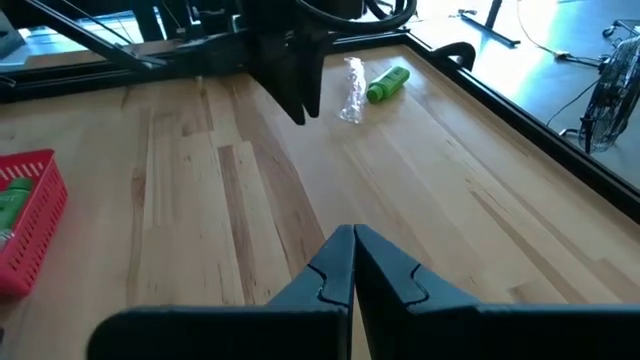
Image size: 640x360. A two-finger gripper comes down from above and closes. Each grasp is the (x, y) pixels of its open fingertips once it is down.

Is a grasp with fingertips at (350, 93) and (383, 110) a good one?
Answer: No

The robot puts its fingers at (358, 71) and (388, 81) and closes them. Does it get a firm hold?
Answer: No

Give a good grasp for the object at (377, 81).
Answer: [[368, 81], [407, 98]]

